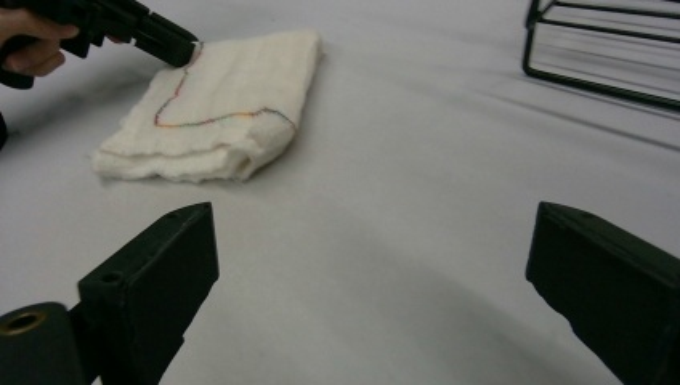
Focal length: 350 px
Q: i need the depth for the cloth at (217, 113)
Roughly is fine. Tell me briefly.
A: It's 23 cm away.
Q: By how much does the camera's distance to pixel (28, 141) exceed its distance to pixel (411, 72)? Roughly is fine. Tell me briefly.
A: It's 6 cm farther away.
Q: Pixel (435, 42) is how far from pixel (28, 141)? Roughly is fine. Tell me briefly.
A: Approximately 34 cm.
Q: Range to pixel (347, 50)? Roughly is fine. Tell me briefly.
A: I'd estimate 26 cm.
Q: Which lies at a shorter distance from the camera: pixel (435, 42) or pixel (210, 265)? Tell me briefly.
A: Looks like pixel (210, 265).
